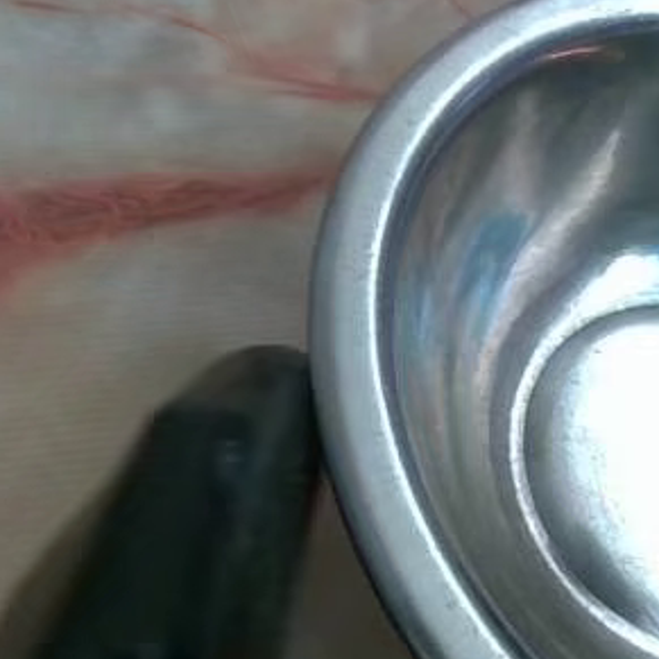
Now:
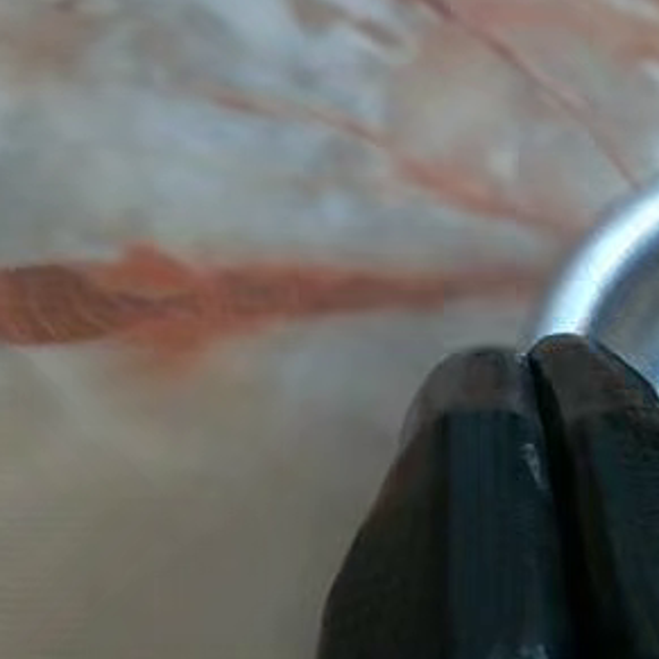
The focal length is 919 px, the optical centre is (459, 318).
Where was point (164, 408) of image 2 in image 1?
out of view
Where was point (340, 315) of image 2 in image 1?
[171, 228]
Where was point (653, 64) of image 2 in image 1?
out of view
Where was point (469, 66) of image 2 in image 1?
out of view
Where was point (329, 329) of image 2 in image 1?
[158, 244]
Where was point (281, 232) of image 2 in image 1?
[98, 142]
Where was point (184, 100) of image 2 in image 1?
out of view
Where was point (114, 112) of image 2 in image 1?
out of view
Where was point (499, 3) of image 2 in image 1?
out of view
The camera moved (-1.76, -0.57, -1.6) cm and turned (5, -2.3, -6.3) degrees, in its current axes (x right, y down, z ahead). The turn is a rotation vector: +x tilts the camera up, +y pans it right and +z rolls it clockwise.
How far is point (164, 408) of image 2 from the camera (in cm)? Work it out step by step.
Same point in image 1: out of view, so can't triangulate
Estimated depth ≈ 14.6 cm
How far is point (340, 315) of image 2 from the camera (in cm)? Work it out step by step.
Same point in image 1: (171, 228)
Lens distortion: small
Corrected for the turn = (171, 228) rotated by (-5, 2.3, 6.3) degrees = (220, 280)
Shift in x = 220 - 340 = -120 px
Pixels from centre = 220 - 459 = -239 px
Depth = (focal length · move right - pixels from centre · move ahead) / shift = (919 · (-1.76) - (-239) · (-1.6)) / (-120) = (-1617.44 - 382.4) / (-120) = -1999.84 / (-120) = 16.7 cm
